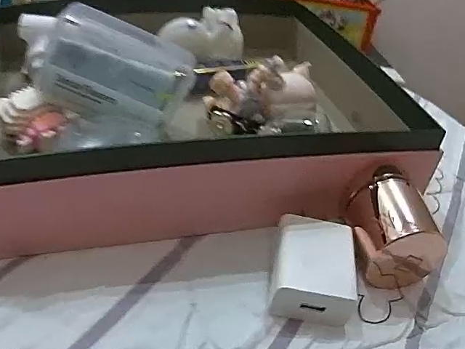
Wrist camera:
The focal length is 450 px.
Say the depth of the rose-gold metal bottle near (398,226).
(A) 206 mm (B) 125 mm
A
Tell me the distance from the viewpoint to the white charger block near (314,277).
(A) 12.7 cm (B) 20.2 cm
B
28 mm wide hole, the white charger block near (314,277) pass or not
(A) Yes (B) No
B
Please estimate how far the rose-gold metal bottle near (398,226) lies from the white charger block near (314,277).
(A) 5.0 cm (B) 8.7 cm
A
